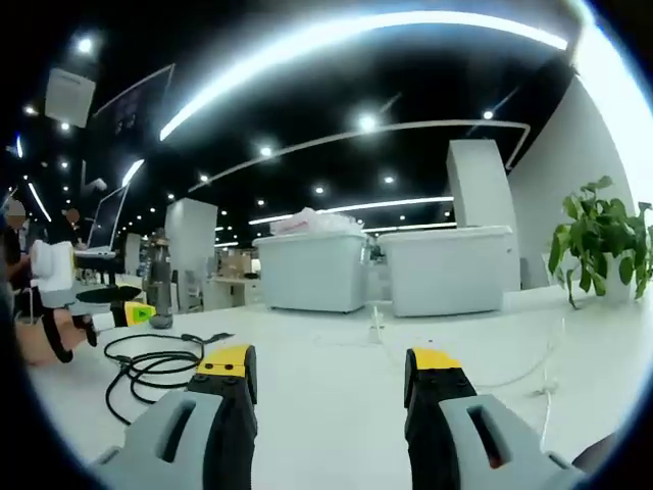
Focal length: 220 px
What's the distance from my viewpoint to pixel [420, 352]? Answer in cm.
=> 9.2 centimeters
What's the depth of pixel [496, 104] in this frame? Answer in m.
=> 1.787 meters
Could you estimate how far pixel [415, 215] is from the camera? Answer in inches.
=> 204.9 inches
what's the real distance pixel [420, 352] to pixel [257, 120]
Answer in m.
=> 3.332 meters
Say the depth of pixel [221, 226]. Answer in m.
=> 5.583 meters
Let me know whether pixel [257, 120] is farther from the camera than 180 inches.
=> nope
